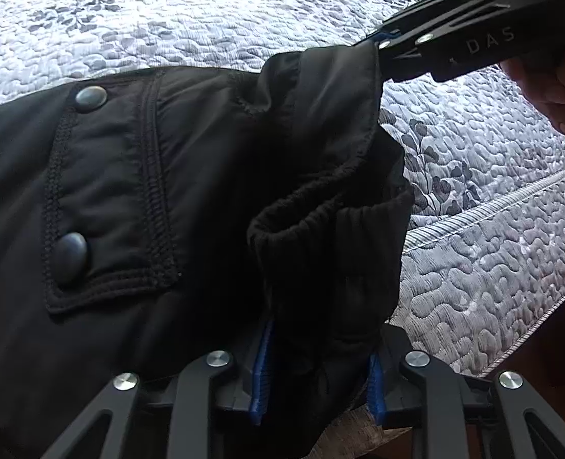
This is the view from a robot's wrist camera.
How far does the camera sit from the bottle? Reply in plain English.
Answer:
I'd need a view that shows the bottle, and this one doesn't.
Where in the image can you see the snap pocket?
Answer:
<109, 198>
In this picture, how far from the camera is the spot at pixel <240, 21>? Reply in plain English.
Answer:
From the viewpoint of this photo, the spot at pixel <240, 21> is 31.5 cm away.
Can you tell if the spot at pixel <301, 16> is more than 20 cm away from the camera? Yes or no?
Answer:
yes
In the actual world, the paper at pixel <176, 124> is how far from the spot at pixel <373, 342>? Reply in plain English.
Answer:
I can't spot any paper.
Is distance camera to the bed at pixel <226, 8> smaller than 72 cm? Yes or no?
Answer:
yes
